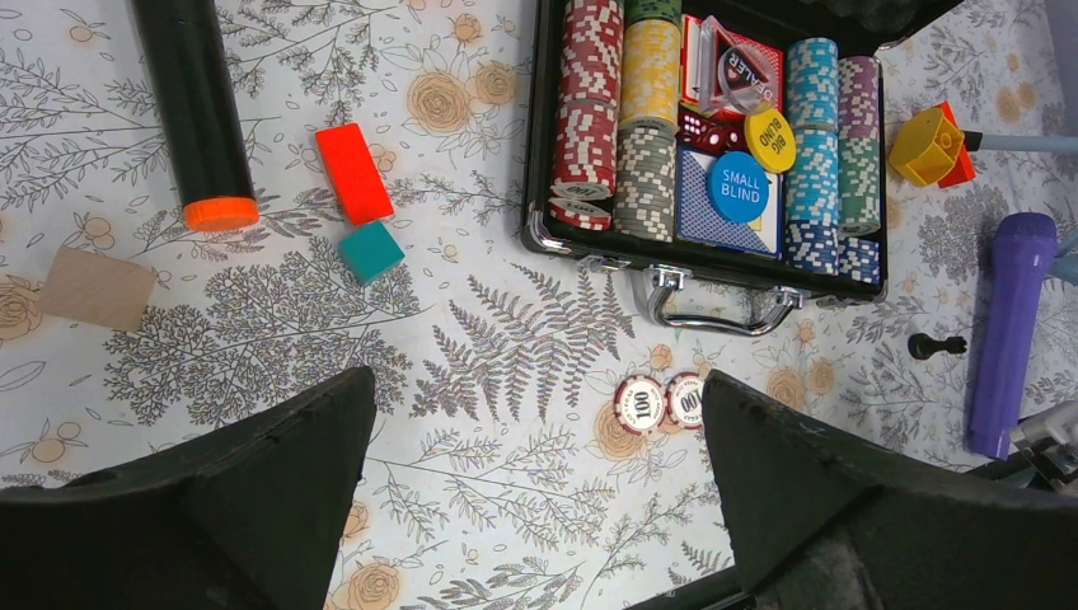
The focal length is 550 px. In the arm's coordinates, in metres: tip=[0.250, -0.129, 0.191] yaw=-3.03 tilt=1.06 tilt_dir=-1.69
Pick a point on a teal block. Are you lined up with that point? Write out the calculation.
Teal block: at (369, 248)
Going straight down, the gripper lands at: (416, 383)
Offset right in the picture ≈ -0.032 m
Offset up in the picture ≈ 0.071 m
Picture right, in the arm's axes = (cos(yaw), sin(yaw)) = (cos(-3.03), sin(-3.03)) = (-0.994, -0.111)
Picture up, in the arm's axes = (-sin(yaw), cos(yaw)) = (0.111, -0.994)
Move = offset right · picture right + offset up · picture up = -0.032 · (-0.994, -0.111) + 0.071 · (0.111, -0.994) = (0.040, -0.067) m
New position = tip + move = (0.250, -0.129) + (0.040, -0.067) = (0.290, -0.196) m
Length of the move = √(0.040² + (-0.067)²) = 0.078 m
Lined up (within 0.02 m)? 0.078 ≥ 0.02, so no
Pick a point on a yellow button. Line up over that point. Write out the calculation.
Yellow button: at (773, 146)
Going straight down, the gripper lands at: (416, 383)
Offset right in the picture ≈ 0.238 m
Offset up in the picture ≈ 0.169 m
Picture right, in the arm's axes = (cos(yaw), sin(yaw)) = (cos(-3.03), sin(-3.03)) = (-0.994, -0.111)
Picture up, in the arm's axes = (-sin(yaw), cos(yaw)) = (0.111, -0.994)
Move = offset right · picture right + offset up · picture up = 0.238 · (-0.994, -0.111) + 0.169 · (0.111, -0.994) = (-0.218, -0.194) m
New position = tip + move = (0.250, -0.129) + (-0.218, -0.194) = (0.032, -0.323) m
Length of the move = √((-0.218)² + (-0.194)²) = 0.292 m
Lined up to begin with (within 0.02 m)? 0.292 ≥ 0.02, so no
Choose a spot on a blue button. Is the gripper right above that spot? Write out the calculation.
Blue button: at (739, 184)
Going straight down, the gripper lands at: (416, 383)
Offset right in the picture ≈ 0.209 m
Offset up in the picture ≈ 0.137 m
Picture right, in the arm's axes = (cos(yaw), sin(yaw)) = (cos(-3.03), sin(-3.03)) = (-0.994, -0.111)
Picture up, in the arm's axes = (-sin(yaw), cos(yaw)) = (0.111, -0.994)
Move = offset right · picture right + offset up · picture up = 0.209 · (-0.994, -0.111) + 0.137 · (0.111, -0.994) = (-0.193, -0.159) m
New position = tip + move = (0.250, -0.129) + (-0.193, -0.159) = (0.057, -0.288) m
Length of the move = √((-0.193)² + (-0.159)²) = 0.250 m
Lined up (within 0.02 m)? 0.250 ≥ 0.02, so no
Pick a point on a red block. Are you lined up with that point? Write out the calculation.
Red block: at (342, 145)
Going straight down, the gripper lands at: (416, 383)
Offset right in the picture ≈ -0.048 m
Offset up in the picture ≈ 0.128 m
Picture right, in the arm's axes = (cos(yaw), sin(yaw)) = (cos(-3.03), sin(-3.03)) = (-0.994, -0.111)
Picture up, in the arm's axes = (-sin(yaw), cos(yaw)) = (0.111, -0.994)
Move = offset right · picture right + offset up · picture up = -0.048 · (-0.994, -0.111) + 0.128 · (0.111, -0.994) = (0.062, -0.122) m
New position = tip + move = (0.250, -0.129) + (0.062, -0.122) = (0.312, -0.251) m
Length of the move = √(0.062² + (-0.122)²) = 0.137 m
Lined up (within 0.02 m)? 0.137 ≥ 0.02, so no
